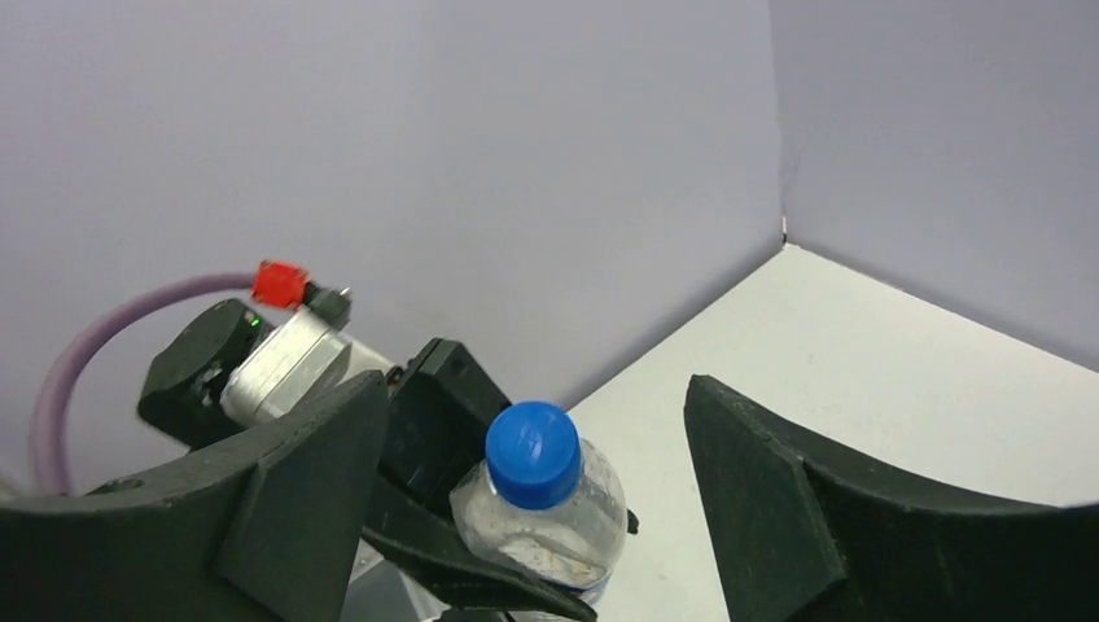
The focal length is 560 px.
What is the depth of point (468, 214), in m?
0.65
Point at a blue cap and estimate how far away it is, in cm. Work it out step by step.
Position in the image: (532, 441)
Endpoints: (526, 401), (541, 508)
Size in the image = √((541 − 526)² + (508 − 401)²) = 108 px
Real size ≈ 3.3 cm
Depth = focal length × real size ÷ size in the image = 560 × 3.3 ÷ 108 = 17.1 cm
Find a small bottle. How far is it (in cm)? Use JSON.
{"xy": [539, 499], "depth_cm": 17.4}
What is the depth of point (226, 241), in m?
0.53
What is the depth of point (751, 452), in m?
0.10
